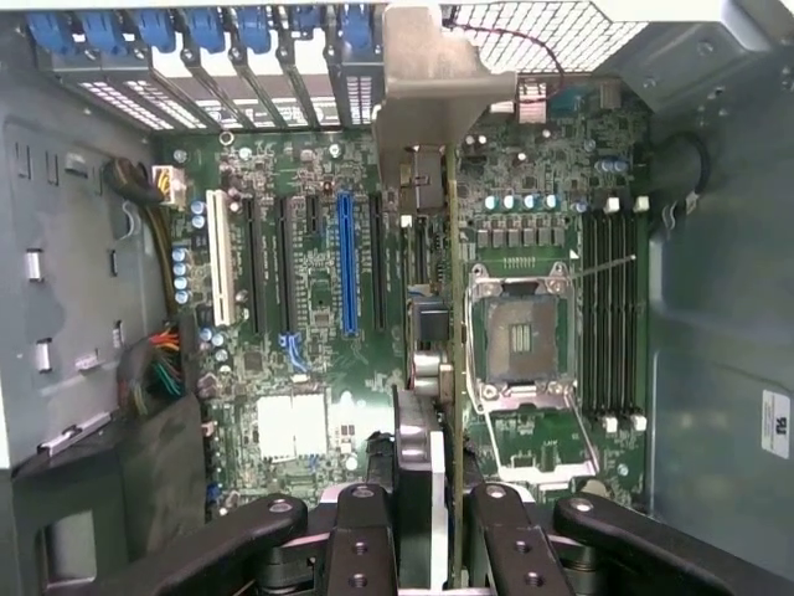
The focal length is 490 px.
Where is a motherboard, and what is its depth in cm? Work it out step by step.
Position in the image: (304, 272)
Edges: (195, 313), (643, 302)
Apparent size = sqrt((643 - 195)^2 + (313 - 302)^2) = 448 px
Actual size ≈ 30.4 cm
Depth = focal length * actual size / apparent size = 490 * 30.4 / 448 = 33.2 cm
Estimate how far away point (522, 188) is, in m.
0.327
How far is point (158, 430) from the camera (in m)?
0.253
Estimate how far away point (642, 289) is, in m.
0.337
